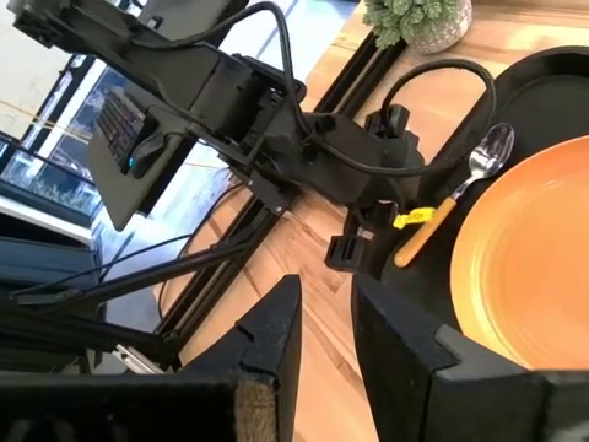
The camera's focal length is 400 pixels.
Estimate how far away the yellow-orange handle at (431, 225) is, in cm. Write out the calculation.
True span: about 9.7 cm
Edge pixels: (396, 265), (454, 202)
Span in the image = sqrt((454 - 396)^2 + (265 - 202)^2) = 86 px
Distance = focal length * true span / span in the image = 400 * 9.7 / 86 = 45.1 cm
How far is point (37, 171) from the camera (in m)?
3.15
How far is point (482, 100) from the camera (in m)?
0.46
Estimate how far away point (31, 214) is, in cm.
315.2
